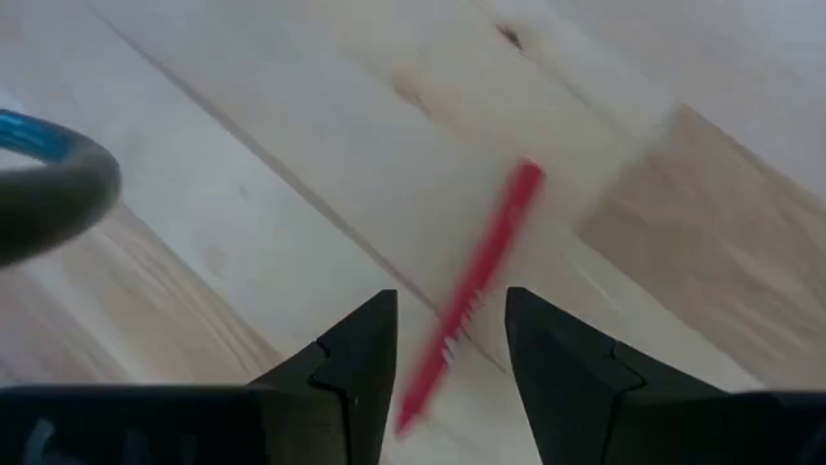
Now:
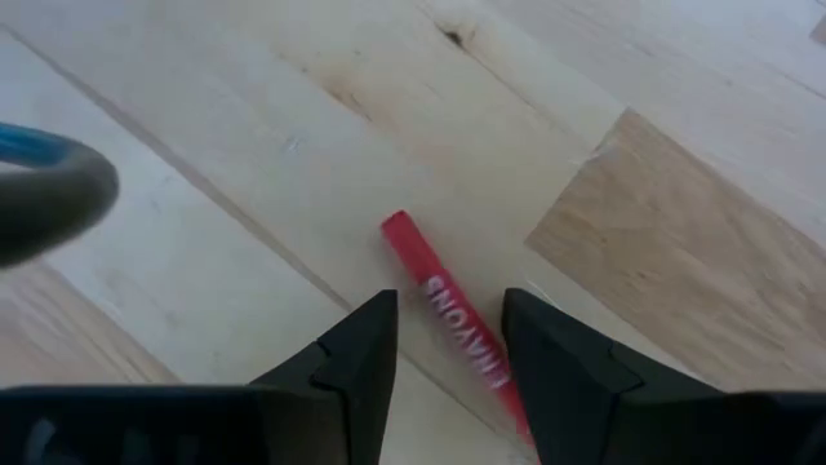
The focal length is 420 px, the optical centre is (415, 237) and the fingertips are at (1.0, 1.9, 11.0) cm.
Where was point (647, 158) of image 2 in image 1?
[698, 152]
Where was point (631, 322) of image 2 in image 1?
[675, 310]
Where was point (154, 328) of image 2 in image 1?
[249, 302]
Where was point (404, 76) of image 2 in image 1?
[466, 75]
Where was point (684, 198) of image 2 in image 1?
[737, 193]
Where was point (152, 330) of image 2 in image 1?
[248, 303]
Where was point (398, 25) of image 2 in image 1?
[462, 27]
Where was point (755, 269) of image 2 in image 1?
[807, 263]
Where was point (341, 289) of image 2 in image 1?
[404, 270]
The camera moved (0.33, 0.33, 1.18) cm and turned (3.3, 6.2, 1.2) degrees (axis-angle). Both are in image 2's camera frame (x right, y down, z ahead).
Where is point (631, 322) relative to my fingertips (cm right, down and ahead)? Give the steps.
In image 1: (675, 310)
Lens distortion: small
Without the rotation = (675, 310) rotated by (-3.3, -6.2, -1.2) degrees = (620, 325)
Shift in x = 620 - 631 = -11 px
Pixels from centre = 620 - 415 = 205 px
Depth = (focal length · move right - pixels from centre · move ahead) / shift = (420 · 0.33 - 205 · 1.18) / (-11) = (138.6 - 241.9) / (-11) = -103.3 / (-11) = 9.4 cm
Right of the camera = (x - centre x) · depth / focal length = (631 - 415) · 9.4 / 420 = 4.8 cm
Down from the camera = (y - centre y) · depth / focal length = (322 - 237) · 9.4 / 420 = 1.9 cm
Offset = (right, down, depth) - fingertips = (4.8, 1.9, 9.4) - (1.0, 1.9, 11.0) = (3.8, 0.0, -1.6) cm
Between the fingers? maybe
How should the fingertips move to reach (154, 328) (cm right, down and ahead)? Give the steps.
In image 1: (249, 302)
Lens distortion: small
Without the rotation = (249, 302) rotated by (-3.3, -6.2, -1.2) degrees = (193, 335)
Shift in x = 193 - 154 = 39 px
Pixels from centre = 193 - 415 = -222 px
Depth = (focal length · move right - pixels from centre · move ahead) / shift = (420 · 0.33 - (-222) · 1.18) / 39 = (138.6 - (-261.96)) / 39 = 400.56 / 39 = 10.3 cm
Right of the camera = (x - centre x) · depth / focal length = (154 - 415) · 10.3 / 420 = -6.4 cm
Down from the camera = (y - centre y) · depth / focal length = (328 - 237) · 10.3 / 420 = 2.2 cm
Offset = (right, down, depth) - fingertips = (-6.4, 2.2, 10.3) - (1.0, 1.9, 11.0) = (-7.4, 0.3, -0.7) cm
Between the fingers? no
